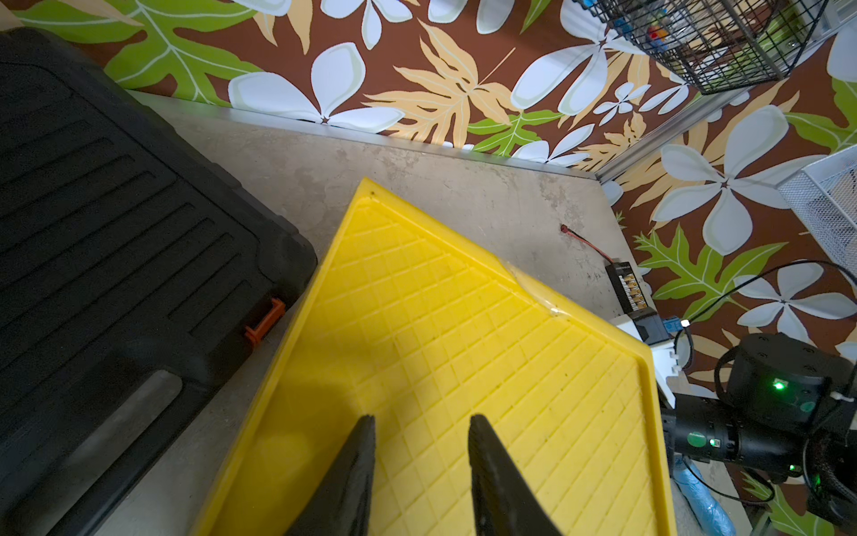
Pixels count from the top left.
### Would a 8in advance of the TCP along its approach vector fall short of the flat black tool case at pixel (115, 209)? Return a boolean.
False

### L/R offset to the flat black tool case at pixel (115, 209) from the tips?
Left 8.3in.

